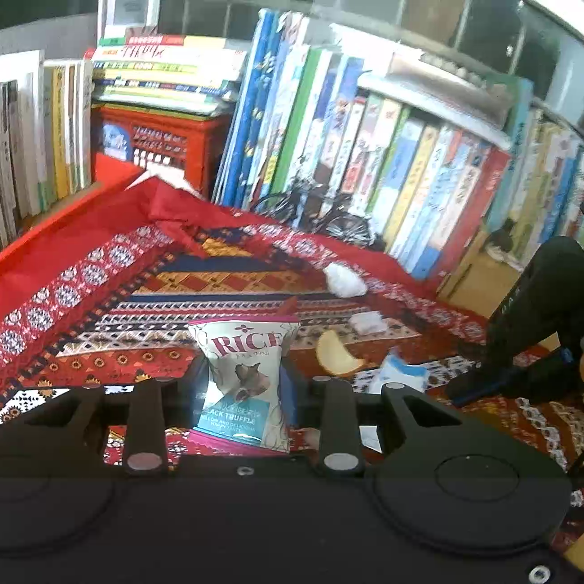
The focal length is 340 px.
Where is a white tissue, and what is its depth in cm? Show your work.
Location: (342, 280)
Edge pixels: (329, 264), (354, 296)
Apparent span = √((354 - 329)² + (296 - 264)²) = 41 px
Real span ≈ 4.9 cm
Depth = focal length × real span / apparent span = 340 × 4.9 / 41 = 40.6 cm
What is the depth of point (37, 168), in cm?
39.5
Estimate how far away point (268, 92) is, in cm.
36.3
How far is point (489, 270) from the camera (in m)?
0.357
